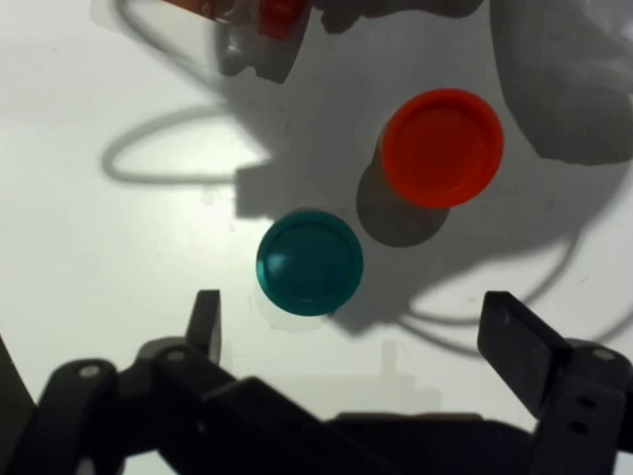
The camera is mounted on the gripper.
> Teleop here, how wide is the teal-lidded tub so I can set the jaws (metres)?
0.050
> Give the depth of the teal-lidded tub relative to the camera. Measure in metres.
0.226
